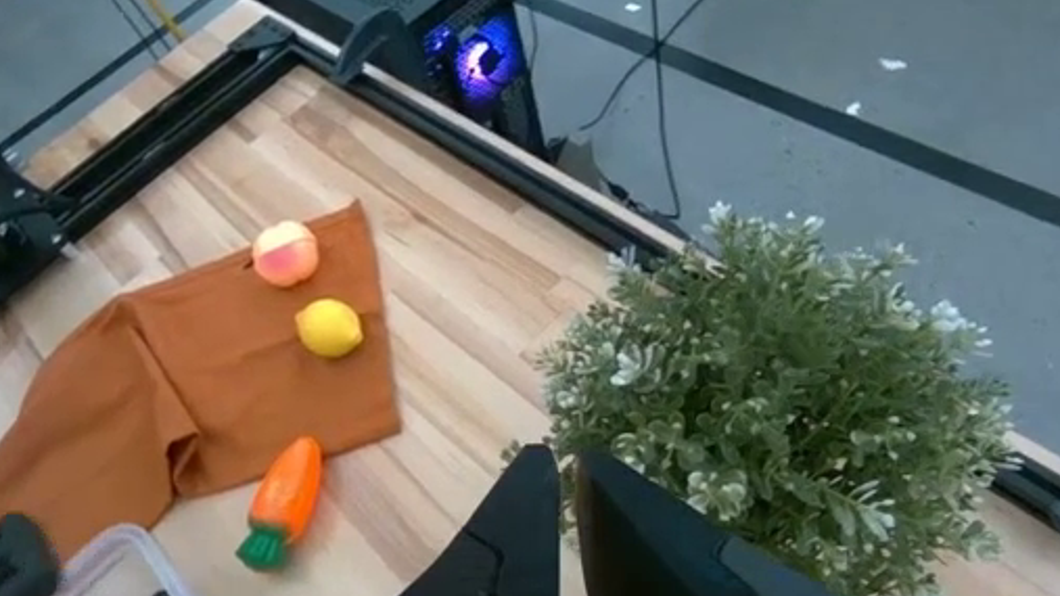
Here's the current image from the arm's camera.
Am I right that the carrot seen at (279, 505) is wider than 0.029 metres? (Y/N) Y
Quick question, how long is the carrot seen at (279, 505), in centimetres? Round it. about 9 centimetres
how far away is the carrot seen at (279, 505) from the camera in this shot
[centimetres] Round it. about 45 centimetres
